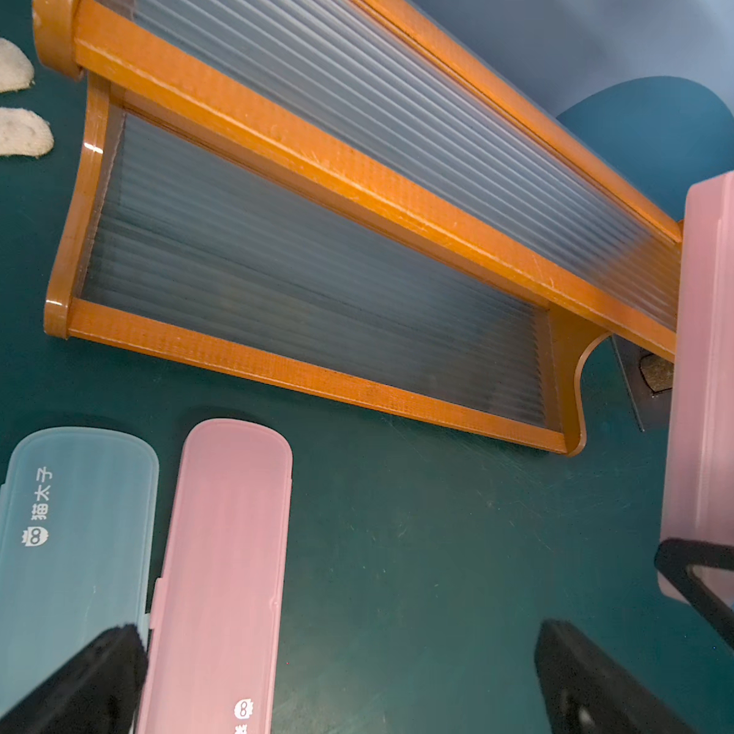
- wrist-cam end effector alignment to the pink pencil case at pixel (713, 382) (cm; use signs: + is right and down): [19, 0]
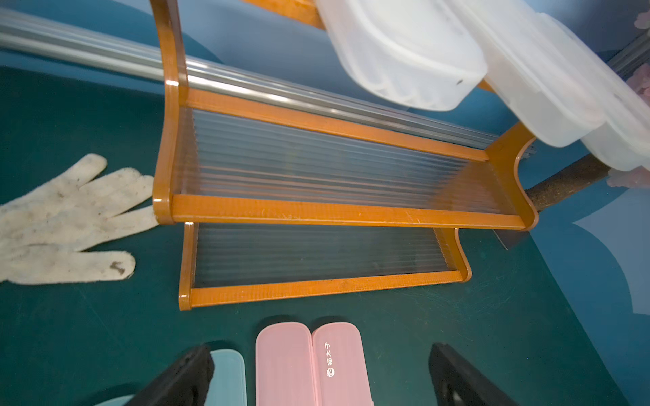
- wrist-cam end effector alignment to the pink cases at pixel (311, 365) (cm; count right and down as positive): [-1, 20]
